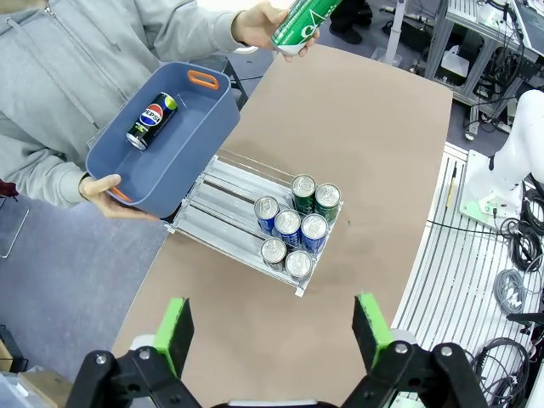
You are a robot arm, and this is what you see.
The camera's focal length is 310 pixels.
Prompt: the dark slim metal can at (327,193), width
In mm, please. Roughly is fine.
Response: 48 millimeters

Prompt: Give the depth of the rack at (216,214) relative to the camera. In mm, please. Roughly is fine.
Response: 766 millimeters

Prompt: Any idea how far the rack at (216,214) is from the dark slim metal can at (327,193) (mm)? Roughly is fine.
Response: 302 millimeters

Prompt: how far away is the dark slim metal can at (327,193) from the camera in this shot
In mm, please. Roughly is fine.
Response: 608 millimeters

